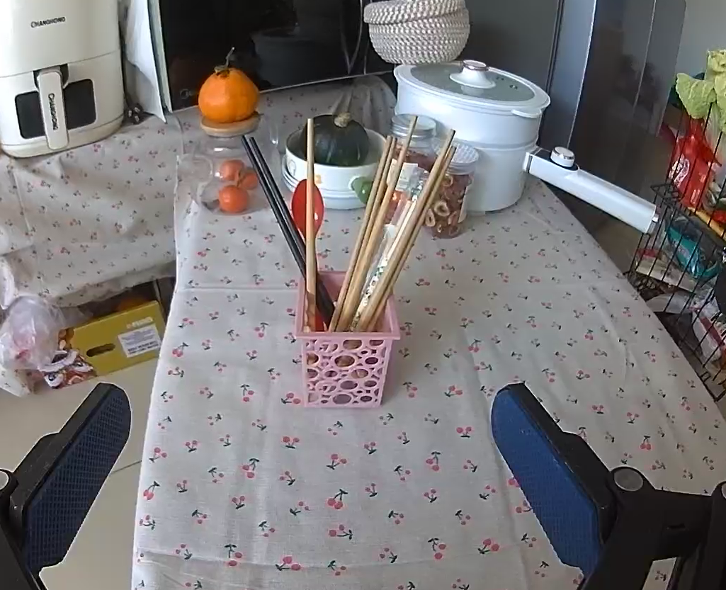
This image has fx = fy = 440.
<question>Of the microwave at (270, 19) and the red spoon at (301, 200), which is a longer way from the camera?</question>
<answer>the microwave</answer>
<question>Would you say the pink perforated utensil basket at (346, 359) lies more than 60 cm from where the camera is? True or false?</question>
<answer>false</answer>
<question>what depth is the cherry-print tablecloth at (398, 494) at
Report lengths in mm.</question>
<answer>approx. 324 mm</answer>
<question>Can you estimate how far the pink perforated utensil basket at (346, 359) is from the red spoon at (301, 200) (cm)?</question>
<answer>approx. 13 cm</answer>
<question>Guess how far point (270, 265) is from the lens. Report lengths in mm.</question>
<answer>approx. 514 mm</answer>
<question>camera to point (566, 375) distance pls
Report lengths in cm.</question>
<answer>approx. 42 cm</answer>
